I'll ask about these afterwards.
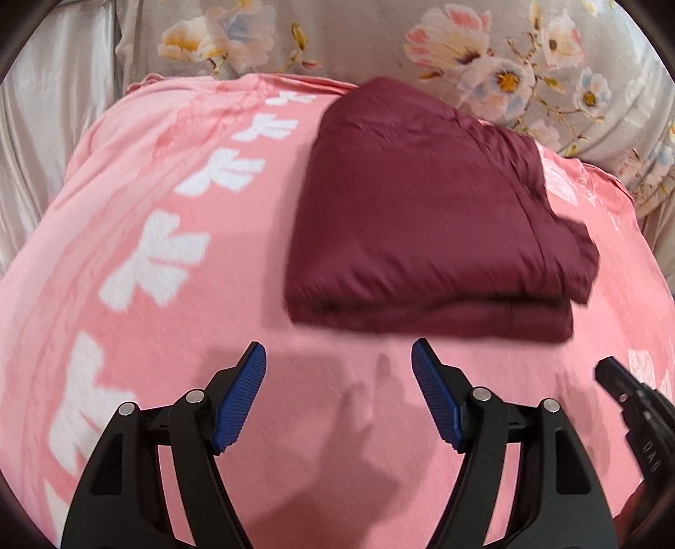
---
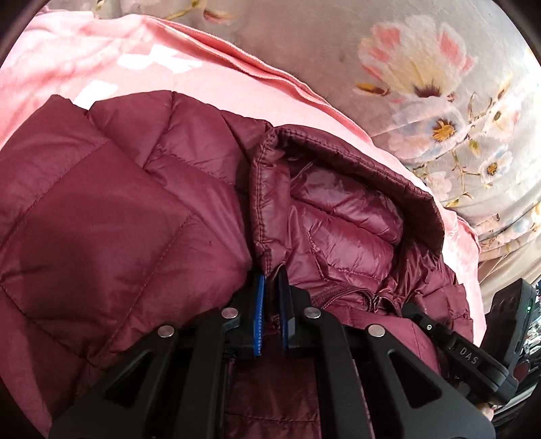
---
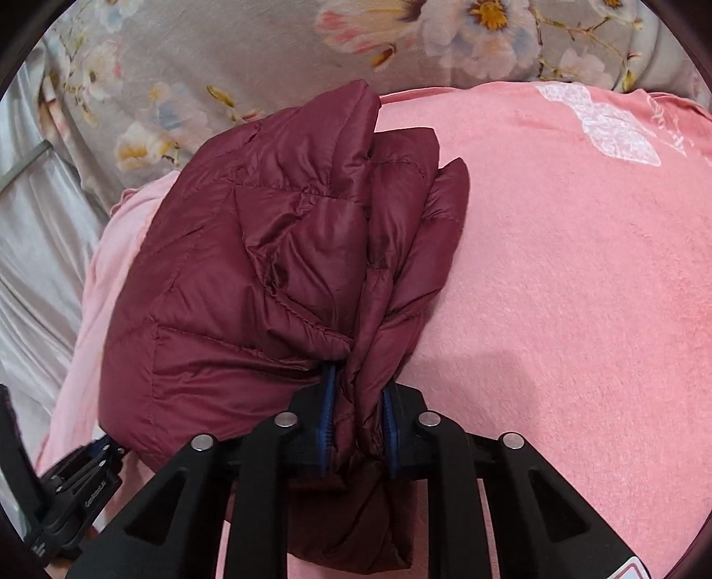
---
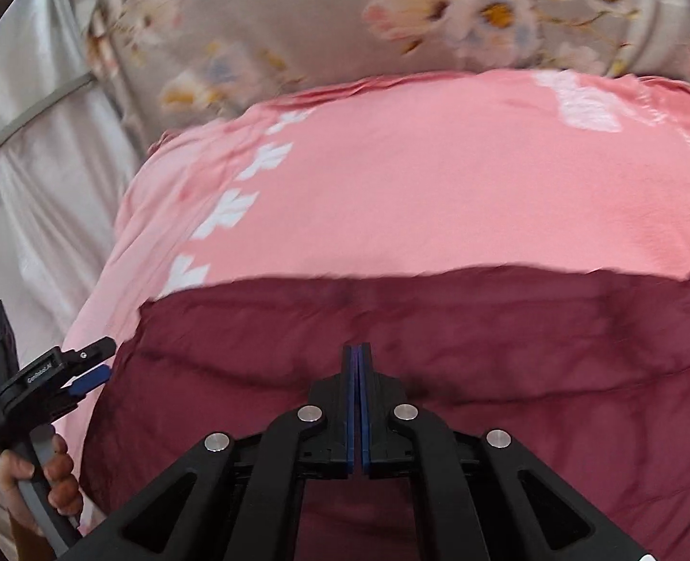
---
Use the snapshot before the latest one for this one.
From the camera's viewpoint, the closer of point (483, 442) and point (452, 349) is point (483, 442).
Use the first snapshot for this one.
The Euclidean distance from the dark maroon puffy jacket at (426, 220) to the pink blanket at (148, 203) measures 292 millimetres.
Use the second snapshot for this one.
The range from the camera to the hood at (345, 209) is 165 millimetres.
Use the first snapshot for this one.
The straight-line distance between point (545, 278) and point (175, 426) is 191 millimetres.
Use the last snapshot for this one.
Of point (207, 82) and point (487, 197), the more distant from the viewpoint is point (207, 82).
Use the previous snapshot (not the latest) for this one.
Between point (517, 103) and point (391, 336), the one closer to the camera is point (391, 336).
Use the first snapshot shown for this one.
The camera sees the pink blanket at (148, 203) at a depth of 236 millimetres.
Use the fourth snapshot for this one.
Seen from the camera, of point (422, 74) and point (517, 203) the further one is point (422, 74).
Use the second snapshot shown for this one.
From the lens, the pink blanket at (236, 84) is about 217 millimetres away.
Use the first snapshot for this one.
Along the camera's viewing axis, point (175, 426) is 54 millimetres out.
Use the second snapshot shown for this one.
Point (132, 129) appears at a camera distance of 90 millimetres.
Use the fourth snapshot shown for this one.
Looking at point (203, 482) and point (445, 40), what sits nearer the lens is point (203, 482).
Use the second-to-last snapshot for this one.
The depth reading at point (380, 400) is 97 millimetres.
